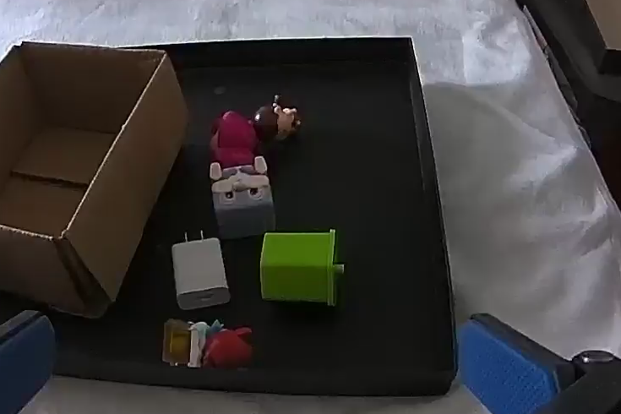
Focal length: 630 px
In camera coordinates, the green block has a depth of 0.380 metres.
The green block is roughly 0.051 metres across.
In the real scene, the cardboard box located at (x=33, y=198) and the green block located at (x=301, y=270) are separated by 0.239 metres, point to point.
